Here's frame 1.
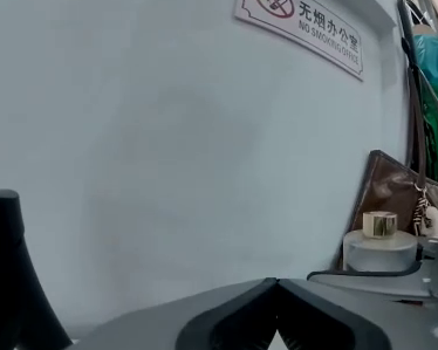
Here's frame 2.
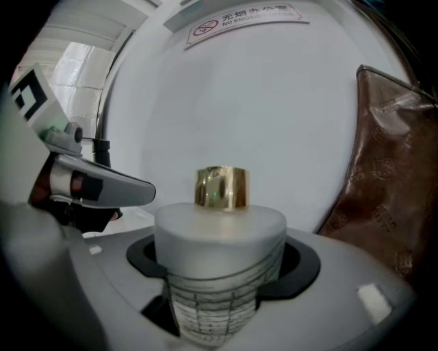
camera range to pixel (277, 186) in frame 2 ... 11.0 cm
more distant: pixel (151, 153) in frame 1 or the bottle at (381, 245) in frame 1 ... pixel (151, 153) in frame 1
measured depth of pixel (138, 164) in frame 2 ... 23.3 cm
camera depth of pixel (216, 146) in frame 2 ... 13.6 cm
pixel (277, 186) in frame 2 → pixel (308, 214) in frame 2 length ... 5.3 cm
